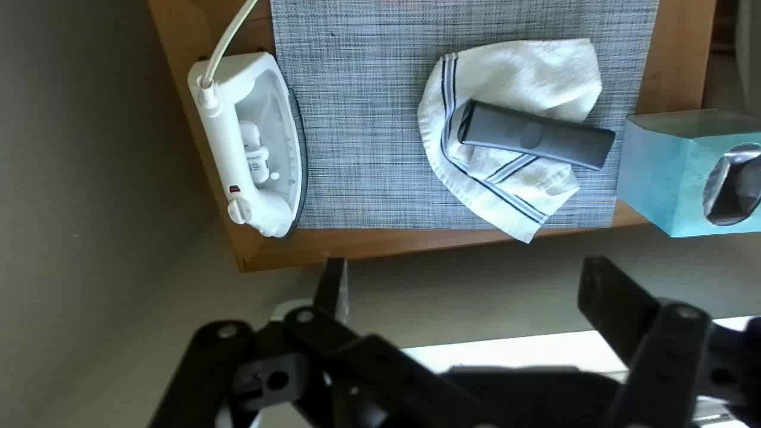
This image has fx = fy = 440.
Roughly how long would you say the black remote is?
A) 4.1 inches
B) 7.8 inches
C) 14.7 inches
B) 7.8 inches
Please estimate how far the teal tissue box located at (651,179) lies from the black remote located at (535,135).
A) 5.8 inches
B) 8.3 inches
A) 5.8 inches
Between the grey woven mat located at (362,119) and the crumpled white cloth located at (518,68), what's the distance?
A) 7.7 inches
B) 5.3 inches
A) 7.7 inches
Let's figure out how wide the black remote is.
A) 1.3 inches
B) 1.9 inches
B) 1.9 inches
